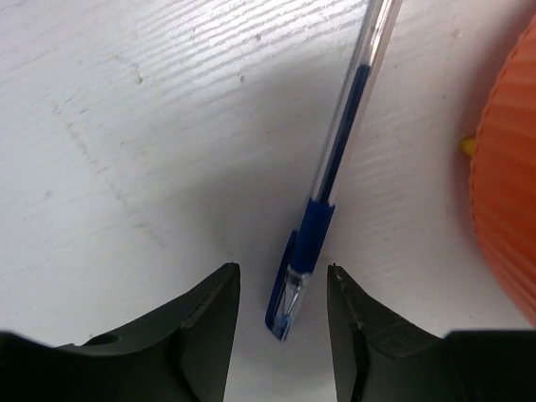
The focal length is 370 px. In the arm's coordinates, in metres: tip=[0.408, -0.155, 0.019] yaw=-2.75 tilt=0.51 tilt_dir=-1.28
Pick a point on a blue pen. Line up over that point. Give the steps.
Blue pen: at (305, 242)
Going straight down, the gripper lands at: (281, 269)
Offset right in the picture ≈ 0.010 m
Offset up in the picture ≈ 0.013 m
Picture right, in the arm's axes = (cos(yaw), sin(yaw)) = (cos(-2.75), sin(-2.75)) = (-0.924, -0.382)
Picture up, in the arm's axes = (-sin(yaw), cos(yaw)) = (0.382, -0.924)
Move = offset right * picture right + offset up * picture up = 0.010 * (-0.924, -0.382) + 0.013 * (0.382, -0.924) = (-0.004, -0.016) m
Target = tip + move = (0.408, -0.155) + (-0.004, -0.016) = (0.404, -0.171) m
Length of the move = sqrt((-0.004)^2 + (-0.016)^2) = 0.016 m
Lined up to begin with (within 0.02 m)? 0.016 < 0.02, so yes
